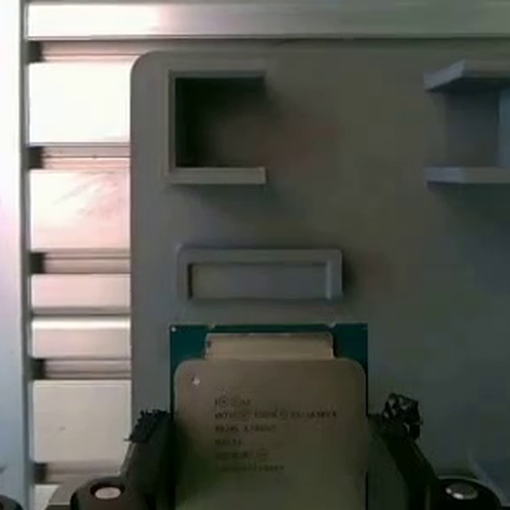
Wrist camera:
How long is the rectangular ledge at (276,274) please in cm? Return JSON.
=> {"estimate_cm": 5.6}
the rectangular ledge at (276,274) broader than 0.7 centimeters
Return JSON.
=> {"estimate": true}
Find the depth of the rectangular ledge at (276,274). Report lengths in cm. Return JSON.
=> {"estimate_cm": 24.0}
